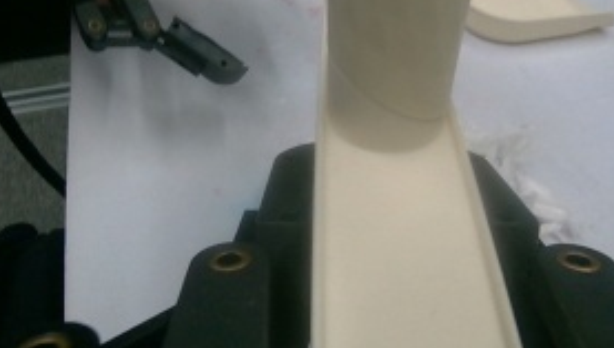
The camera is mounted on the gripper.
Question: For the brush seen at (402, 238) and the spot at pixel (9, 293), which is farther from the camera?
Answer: the spot at pixel (9, 293)

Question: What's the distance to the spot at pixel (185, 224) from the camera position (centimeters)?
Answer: approx. 21.6 cm

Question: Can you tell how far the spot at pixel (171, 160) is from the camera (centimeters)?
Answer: approx. 24.0 cm

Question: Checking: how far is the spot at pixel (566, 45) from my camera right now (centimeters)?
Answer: approx. 30.4 cm

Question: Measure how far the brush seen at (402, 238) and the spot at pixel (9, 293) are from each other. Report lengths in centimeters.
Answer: approx. 25.5 cm

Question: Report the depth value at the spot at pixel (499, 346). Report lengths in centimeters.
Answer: approx. 6.4 cm

